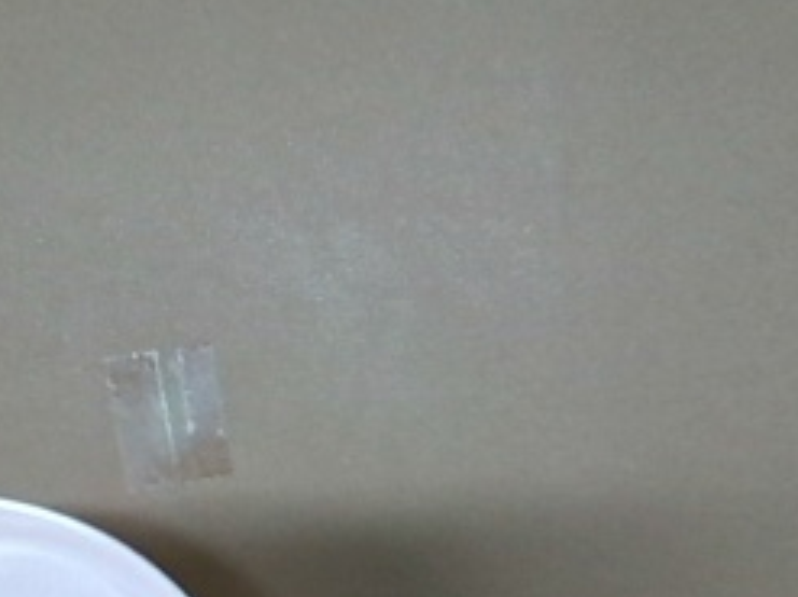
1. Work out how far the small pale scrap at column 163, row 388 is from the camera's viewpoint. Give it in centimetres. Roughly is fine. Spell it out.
twenty-seven centimetres
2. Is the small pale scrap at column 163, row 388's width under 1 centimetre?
no
